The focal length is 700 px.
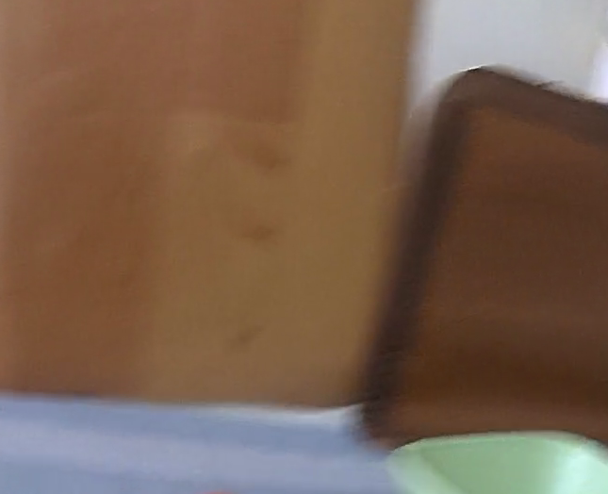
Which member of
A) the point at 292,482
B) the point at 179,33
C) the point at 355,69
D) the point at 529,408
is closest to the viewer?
the point at 292,482

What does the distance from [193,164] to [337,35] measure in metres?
0.143

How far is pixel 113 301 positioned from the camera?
49.6 cm

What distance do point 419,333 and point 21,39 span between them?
37.2 cm

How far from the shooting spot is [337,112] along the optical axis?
0.515m

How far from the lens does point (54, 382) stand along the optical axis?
491 millimetres

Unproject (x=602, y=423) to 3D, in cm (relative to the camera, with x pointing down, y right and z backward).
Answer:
(16.3, 30.1, -63.8)

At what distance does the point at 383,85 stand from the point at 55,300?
0.290 meters

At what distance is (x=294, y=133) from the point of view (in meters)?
0.510

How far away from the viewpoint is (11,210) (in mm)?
464

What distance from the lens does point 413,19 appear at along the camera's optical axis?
51.9 cm

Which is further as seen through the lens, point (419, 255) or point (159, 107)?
point (419, 255)

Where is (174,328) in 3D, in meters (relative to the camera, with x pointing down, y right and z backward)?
(0.060, -0.096, -0.514)

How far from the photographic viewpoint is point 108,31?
461 mm

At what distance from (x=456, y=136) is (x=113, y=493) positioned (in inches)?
13.69

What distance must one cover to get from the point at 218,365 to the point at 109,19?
270 millimetres

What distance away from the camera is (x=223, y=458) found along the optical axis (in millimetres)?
446

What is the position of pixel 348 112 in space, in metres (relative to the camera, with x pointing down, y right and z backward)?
(-0.100, 0.034, -0.517)

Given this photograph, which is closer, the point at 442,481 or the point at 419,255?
the point at 442,481

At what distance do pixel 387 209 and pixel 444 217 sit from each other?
0.044 meters

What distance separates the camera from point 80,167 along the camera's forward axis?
47.3 centimetres

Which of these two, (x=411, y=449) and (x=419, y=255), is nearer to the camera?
(x=411, y=449)

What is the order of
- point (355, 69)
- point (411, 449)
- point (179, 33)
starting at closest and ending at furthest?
point (411, 449)
point (179, 33)
point (355, 69)
